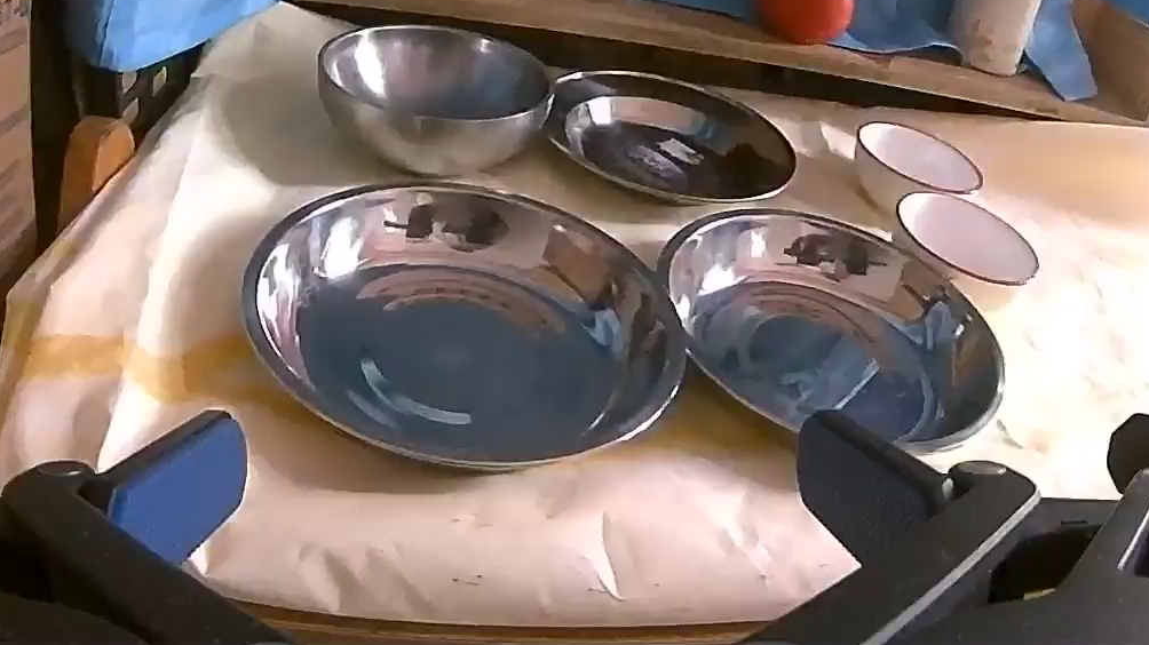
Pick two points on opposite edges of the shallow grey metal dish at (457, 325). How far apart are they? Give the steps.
Actual span: about 16.1 cm
Edge pixels: (244, 283), (685, 371)
Span in the image = sqrt((685 - 244)^2 + (371 - 283)^2) = 450 px
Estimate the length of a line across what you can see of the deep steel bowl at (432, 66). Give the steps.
Actual span: about 11.7 cm
Edge pixels: (318, 84), (545, 117)
Span in the image = sqrt((545 - 318)^2 + (117 - 84)^2) = 229 px
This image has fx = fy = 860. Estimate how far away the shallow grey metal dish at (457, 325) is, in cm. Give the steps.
Distance = focal length * actual span / span in the image = 860 * 16.1 / 450 = 30.8 cm
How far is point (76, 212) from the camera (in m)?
0.330
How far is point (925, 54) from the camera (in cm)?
58.1
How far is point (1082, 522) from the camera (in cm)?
7.9
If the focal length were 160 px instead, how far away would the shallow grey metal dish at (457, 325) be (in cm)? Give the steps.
Distance = focal length * actual span / span in the image = 160 * 16.1 / 450 = 5.7 cm
